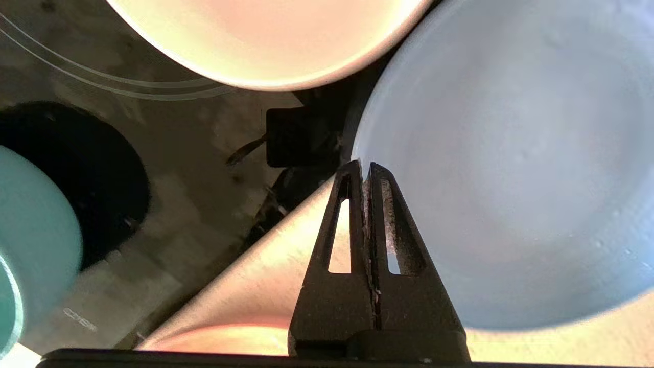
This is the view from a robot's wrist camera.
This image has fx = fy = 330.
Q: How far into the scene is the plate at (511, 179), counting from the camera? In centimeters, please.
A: 19.0 centimeters.
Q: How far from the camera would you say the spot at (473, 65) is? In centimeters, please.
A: 16.3 centimeters.
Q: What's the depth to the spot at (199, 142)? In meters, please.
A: 0.181 meters.
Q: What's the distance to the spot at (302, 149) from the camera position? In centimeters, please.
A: 18.8 centimeters.
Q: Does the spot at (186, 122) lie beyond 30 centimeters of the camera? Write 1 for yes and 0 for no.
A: 0
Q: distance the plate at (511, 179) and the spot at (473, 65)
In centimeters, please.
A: 7.0 centimeters.
